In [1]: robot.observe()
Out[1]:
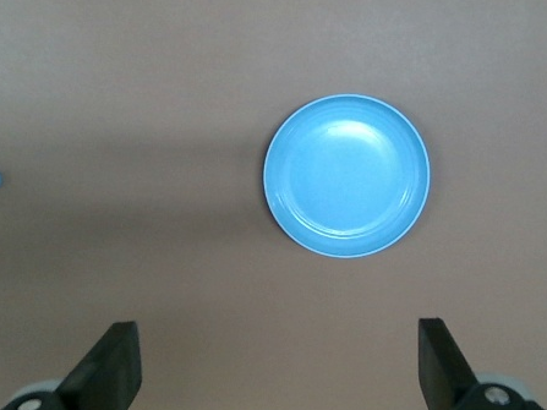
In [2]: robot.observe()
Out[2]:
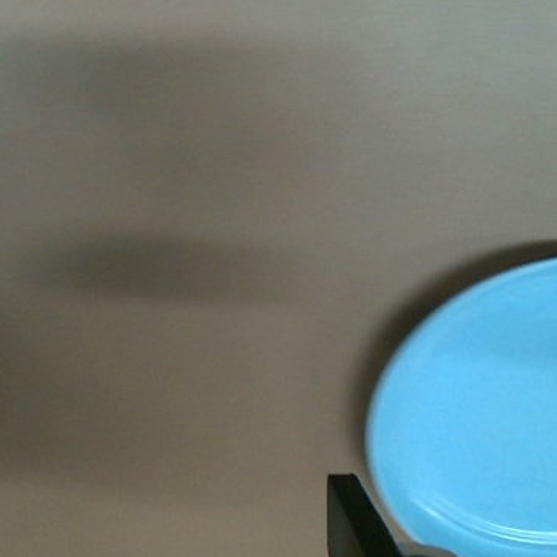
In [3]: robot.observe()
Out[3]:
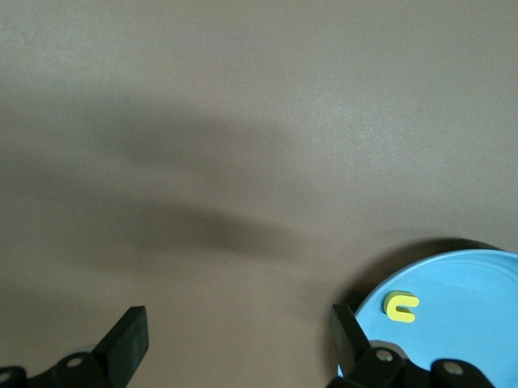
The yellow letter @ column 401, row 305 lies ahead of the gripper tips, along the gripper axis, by 9cm.
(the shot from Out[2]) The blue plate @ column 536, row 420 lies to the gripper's right.
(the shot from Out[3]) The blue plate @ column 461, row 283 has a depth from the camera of 25cm.
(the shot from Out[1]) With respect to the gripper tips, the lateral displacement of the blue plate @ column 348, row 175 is 6cm to the right.
